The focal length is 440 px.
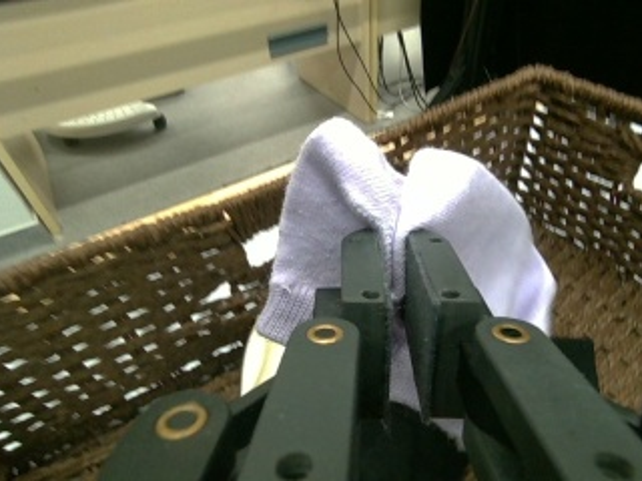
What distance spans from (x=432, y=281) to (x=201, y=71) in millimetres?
1387

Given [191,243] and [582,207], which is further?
[582,207]

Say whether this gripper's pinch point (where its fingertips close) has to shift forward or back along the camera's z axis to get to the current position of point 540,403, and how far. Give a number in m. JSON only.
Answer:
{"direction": "back", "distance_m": 0.058}

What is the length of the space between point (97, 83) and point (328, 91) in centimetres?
95.1

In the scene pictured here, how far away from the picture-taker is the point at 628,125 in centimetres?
24.6

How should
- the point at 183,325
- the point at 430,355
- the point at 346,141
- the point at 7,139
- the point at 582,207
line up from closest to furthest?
the point at 430,355 → the point at 346,141 → the point at 183,325 → the point at 582,207 → the point at 7,139

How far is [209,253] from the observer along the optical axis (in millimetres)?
225

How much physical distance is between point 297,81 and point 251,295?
197.0 cm

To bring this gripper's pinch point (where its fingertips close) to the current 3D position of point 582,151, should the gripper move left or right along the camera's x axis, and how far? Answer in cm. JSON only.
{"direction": "right", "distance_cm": 15.6}

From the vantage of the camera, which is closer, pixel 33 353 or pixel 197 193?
pixel 33 353

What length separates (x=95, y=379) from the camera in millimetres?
229

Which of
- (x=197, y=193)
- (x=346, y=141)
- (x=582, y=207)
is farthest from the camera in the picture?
(x=197, y=193)

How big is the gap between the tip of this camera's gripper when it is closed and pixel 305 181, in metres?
0.032

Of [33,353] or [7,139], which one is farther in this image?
[7,139]

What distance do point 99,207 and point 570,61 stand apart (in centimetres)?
151.9

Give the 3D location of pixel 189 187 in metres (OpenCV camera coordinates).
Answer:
(-0.444, -0.181, 1.508)

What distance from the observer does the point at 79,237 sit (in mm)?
1366

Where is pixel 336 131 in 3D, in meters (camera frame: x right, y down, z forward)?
(0.004, -0.028, 0.112)

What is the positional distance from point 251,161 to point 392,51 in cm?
72.0

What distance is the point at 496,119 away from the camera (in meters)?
0.285

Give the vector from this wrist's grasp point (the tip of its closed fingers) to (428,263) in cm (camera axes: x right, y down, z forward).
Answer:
(0.6, -0.3, -2.3)

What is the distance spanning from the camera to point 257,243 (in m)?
0.239

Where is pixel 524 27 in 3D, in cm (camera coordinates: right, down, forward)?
(62.1, -65.2, 128.7)

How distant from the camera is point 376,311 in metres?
0.080

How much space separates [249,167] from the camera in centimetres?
156.5

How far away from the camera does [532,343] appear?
0.066 m

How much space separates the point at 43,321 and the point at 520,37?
4.892 feet
